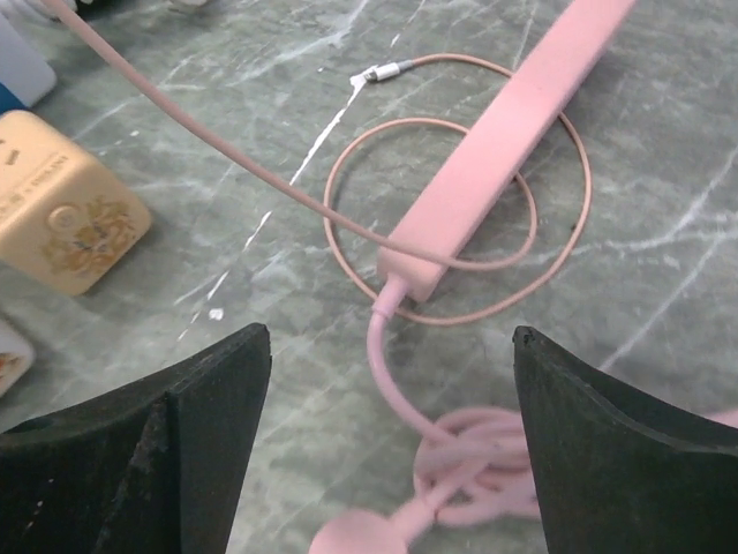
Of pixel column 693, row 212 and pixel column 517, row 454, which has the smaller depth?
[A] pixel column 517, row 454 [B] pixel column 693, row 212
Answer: A
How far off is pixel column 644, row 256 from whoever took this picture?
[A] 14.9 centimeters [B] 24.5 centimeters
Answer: B
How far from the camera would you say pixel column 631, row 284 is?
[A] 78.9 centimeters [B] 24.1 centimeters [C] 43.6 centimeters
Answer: B
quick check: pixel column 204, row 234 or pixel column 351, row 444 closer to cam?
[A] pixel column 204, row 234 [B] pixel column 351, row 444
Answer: B
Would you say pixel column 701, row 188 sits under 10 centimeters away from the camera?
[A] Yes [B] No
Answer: B
